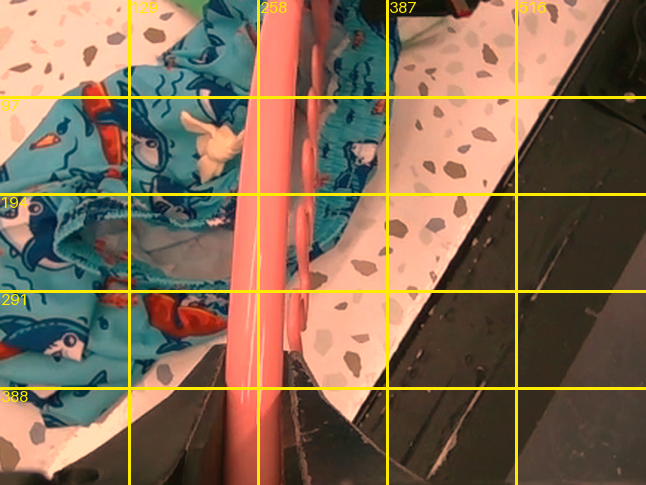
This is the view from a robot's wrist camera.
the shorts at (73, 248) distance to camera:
39.1 cm
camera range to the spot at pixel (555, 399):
44.3 cm
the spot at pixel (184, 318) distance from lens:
40.6 cm
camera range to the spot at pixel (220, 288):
41.6 cm
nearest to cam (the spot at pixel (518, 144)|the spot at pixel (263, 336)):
The spot at pixel (263, 336)
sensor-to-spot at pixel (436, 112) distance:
49.4 cm
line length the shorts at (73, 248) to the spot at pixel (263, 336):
31.9 cm
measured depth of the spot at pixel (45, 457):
40.4 cm
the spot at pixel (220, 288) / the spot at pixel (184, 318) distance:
3.3 cm
